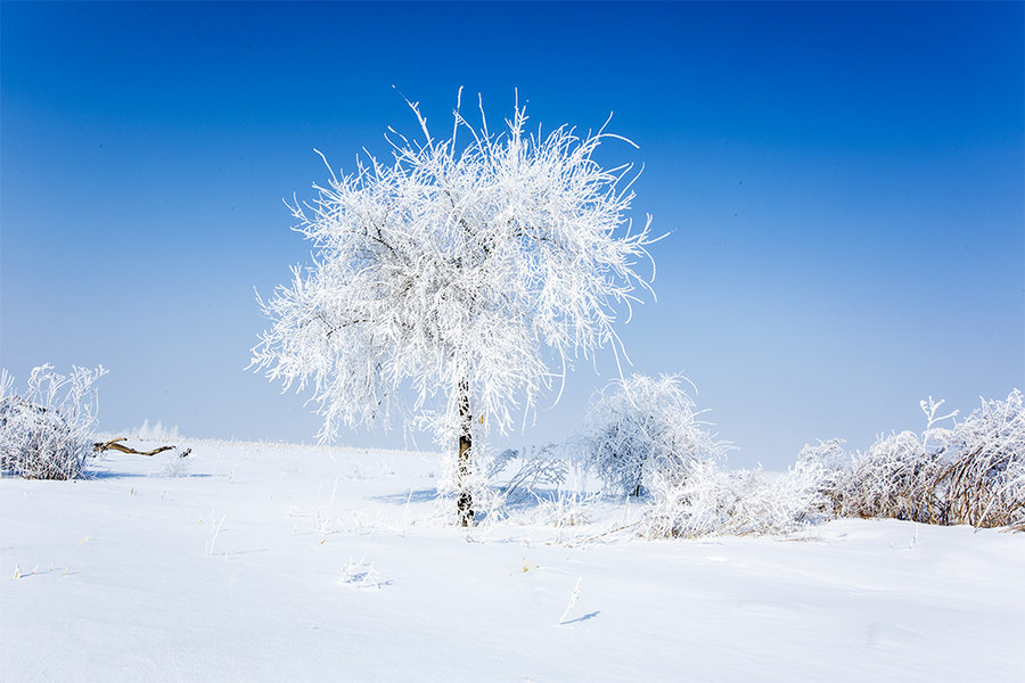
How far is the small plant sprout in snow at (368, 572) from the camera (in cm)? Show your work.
Opposite edges: (340, 577), (390, 580)
True span ≈ 28.2 cm
Apparent span = √((390 - 340)² + (580 - 577)²) = 50 px
Focal length ≈ 650 px
Distance = focal length · true span / apparent span = 650 · 28.2 / 50 = 366.6 cm
